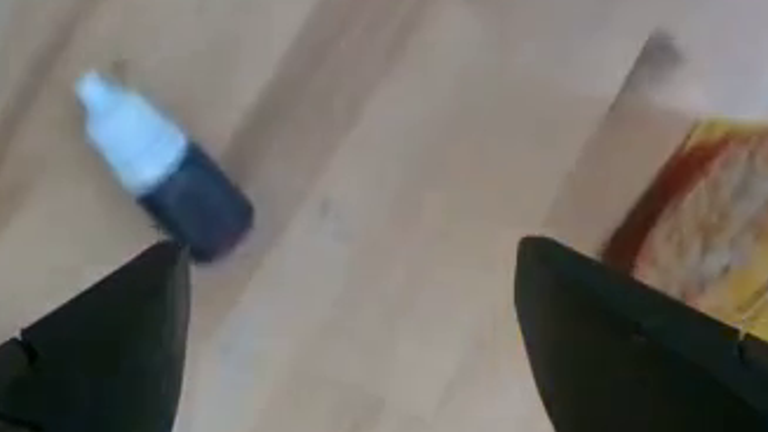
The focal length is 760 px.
### In this image, is the white cap located at x=160, y=174 less than 10 cm from the tips of the fingers?
yes

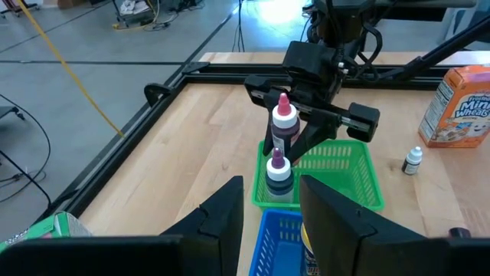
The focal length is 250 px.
### In this image, is the green basket located at x=360, y=184 less than 10 cm from the tips of the fingers?
no

